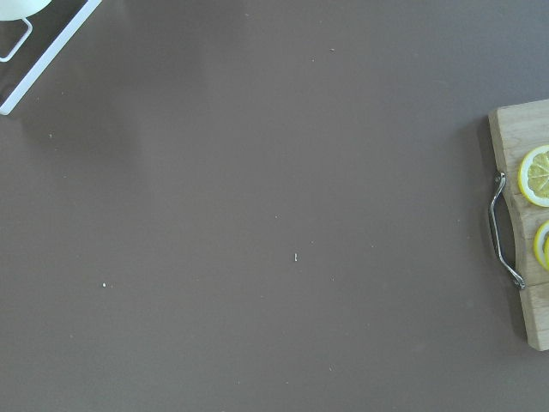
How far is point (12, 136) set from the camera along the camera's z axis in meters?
0.38

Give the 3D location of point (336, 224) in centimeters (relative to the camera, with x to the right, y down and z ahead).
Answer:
(6.1, 1.6, 39.3)

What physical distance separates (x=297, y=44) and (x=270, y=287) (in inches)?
9.48

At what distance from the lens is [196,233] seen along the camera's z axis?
0.39m

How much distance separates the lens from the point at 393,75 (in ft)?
1.30

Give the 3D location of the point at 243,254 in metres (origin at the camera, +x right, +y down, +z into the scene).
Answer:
(-0.031, 0.045, 0.390)

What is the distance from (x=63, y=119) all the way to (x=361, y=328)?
354 millimetres

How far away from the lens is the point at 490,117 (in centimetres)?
39.1

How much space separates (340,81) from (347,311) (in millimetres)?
227

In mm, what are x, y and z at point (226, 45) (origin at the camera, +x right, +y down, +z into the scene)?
(-47, -159, 391)

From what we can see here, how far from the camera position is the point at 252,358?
38.9 cm

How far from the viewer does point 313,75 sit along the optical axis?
0.39 meters

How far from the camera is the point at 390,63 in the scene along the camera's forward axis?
0.40 m

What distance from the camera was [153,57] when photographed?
0.39 metres

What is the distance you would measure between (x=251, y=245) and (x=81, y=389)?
0.21 metres

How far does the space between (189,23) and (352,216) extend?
0.25 meters

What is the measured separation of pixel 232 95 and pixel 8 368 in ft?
1.12

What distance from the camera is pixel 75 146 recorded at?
38.6 cm
